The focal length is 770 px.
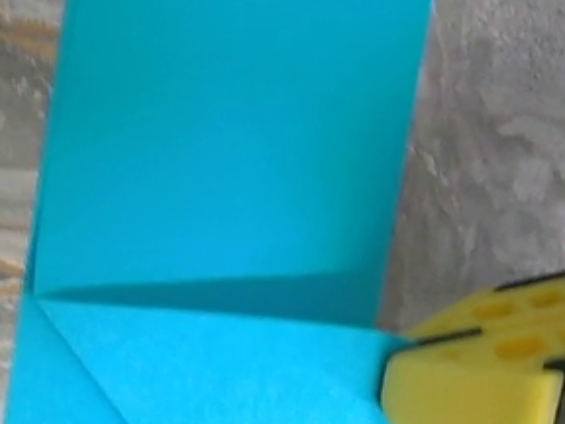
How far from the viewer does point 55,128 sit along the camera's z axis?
127 mm

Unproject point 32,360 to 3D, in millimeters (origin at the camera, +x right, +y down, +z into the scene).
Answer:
(-43, 25, 130)

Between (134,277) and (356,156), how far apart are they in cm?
6.5

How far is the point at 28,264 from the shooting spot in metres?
0.128

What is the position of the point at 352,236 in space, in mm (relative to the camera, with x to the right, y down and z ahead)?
(17, 6, 186)

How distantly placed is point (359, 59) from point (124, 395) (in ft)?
0.298

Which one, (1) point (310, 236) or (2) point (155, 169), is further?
(1) point (310, 236)

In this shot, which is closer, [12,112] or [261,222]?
[12,112]

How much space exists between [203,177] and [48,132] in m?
0.034

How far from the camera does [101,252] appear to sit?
0.450ft

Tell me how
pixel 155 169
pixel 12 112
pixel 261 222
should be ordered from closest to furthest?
pixel 12 112
pixel 155 169
pixel 261 222

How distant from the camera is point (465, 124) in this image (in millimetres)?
214

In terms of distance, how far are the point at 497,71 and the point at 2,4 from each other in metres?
0.147

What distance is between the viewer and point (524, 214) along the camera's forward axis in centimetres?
24.5

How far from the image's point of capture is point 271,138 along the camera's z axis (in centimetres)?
16.2

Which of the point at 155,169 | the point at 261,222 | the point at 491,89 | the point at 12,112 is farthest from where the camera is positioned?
the point at 491,89

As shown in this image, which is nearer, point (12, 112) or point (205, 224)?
point (12, 112)

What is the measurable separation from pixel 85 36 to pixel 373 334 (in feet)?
0.288

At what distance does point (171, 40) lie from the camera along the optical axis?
14.1cm

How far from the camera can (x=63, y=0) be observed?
12.5 centimetres

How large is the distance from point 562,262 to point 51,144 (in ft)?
0.644

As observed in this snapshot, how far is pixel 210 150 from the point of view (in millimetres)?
151

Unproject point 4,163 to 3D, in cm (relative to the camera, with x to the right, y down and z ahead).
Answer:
(-4.5, -0.8, 12.2)
